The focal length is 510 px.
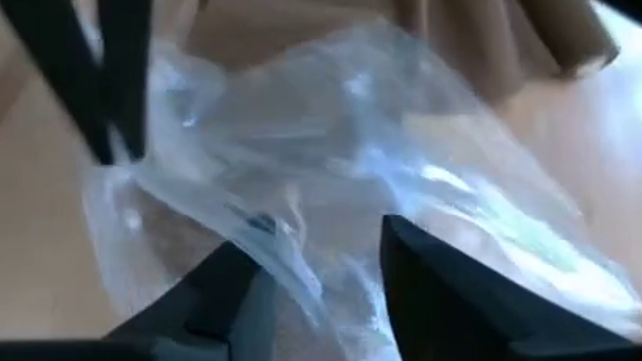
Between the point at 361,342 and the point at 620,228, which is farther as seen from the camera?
the point at 620,228

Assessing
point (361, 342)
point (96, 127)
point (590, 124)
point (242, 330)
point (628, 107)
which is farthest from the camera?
point (628, 107)

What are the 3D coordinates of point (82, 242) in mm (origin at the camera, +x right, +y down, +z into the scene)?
(-68, 18, 142)

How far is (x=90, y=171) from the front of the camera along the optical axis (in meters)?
0.151

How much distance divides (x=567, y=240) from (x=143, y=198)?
7.57 inches

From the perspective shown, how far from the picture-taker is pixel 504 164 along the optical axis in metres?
0.246

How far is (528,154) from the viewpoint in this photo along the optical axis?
261mm

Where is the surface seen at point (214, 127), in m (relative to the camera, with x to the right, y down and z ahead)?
(-0.037, -0.018, 0.171)

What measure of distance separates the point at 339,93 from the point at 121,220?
0.320 feet

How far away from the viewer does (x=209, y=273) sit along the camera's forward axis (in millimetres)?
76

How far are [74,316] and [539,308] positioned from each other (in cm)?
11.6

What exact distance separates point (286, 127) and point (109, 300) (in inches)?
3.24

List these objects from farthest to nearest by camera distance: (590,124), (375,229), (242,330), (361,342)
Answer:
1. (590,124)
2. (375,229)
3. (361,342)
4. (242,330)

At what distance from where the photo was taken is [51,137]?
149 millimetres

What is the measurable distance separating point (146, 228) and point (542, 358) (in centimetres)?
12.0

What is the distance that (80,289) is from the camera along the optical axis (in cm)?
13.7

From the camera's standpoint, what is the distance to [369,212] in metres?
0.186

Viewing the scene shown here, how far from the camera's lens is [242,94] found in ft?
0.597

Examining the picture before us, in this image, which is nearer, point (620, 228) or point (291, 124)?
point (291, 124)

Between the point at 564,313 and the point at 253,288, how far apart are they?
41 mm

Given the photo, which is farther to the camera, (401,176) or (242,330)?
(401,176)

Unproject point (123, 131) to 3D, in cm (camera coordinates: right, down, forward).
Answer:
(-3.9, -1.0, 9.8)

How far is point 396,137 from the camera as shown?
208 mm
